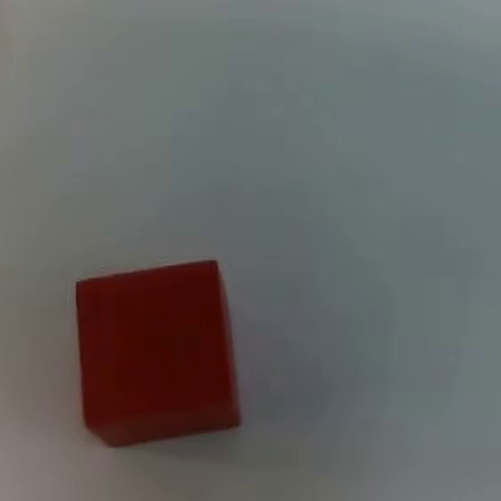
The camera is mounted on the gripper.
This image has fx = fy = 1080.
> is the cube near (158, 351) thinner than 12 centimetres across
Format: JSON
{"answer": true}
